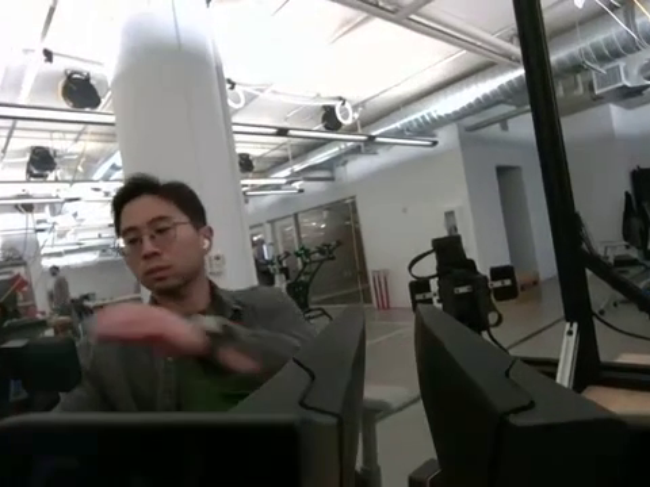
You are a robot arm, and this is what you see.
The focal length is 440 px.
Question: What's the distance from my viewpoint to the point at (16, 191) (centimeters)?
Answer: Roughly 539.1cm

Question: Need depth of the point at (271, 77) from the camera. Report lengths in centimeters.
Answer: Roughly 437.5cm

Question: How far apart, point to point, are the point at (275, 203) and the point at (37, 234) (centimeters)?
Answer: Roughly 287.9cm

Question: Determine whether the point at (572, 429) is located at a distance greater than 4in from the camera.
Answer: No

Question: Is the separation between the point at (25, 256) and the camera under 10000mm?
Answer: Yes

